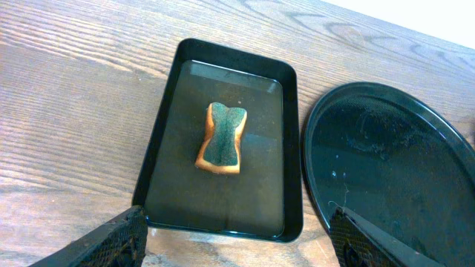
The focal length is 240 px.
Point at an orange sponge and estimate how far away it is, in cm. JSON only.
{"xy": [222, 139], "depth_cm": 30.1}
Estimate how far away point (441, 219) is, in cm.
37.0
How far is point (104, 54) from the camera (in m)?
0.353
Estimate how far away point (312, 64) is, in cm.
46.3
